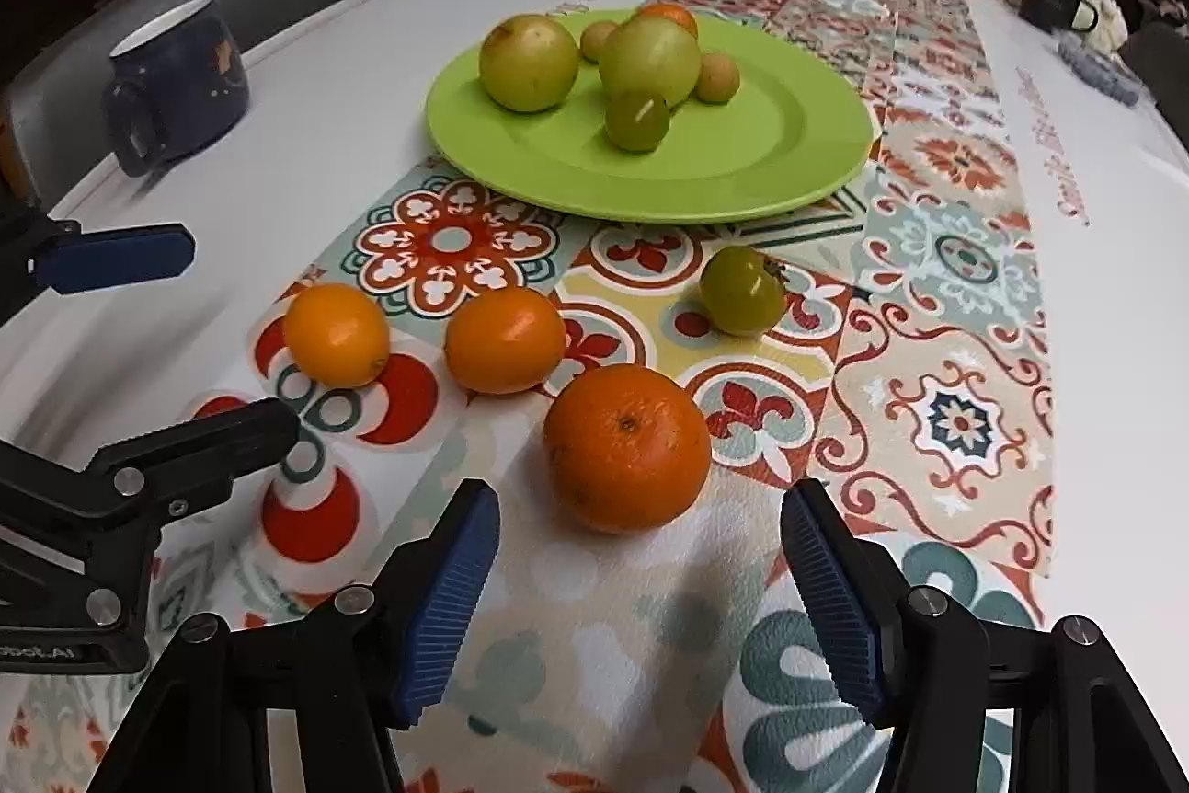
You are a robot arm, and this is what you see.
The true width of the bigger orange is four centimetres.
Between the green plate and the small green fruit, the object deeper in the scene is the green plate.
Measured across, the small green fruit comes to three centimetres.
